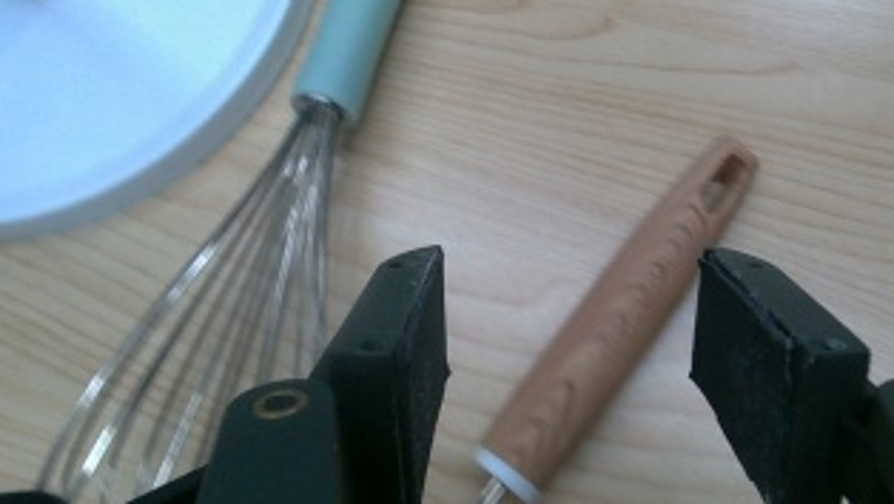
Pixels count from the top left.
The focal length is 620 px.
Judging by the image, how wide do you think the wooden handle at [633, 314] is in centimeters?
About 2.3 cm across.
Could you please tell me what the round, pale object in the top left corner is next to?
It is next to the whisk.
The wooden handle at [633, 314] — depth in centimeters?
I'd estimate 17.1 cm.
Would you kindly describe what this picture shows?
A robot's black gripper is positioned over a light wood surface, with a brown-handled utensil between its jaws, a whisk to the left and part of a round, pale object in the corner.
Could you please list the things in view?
Whisk, brown-handled utensil, round pale object, black gripper, wood surface
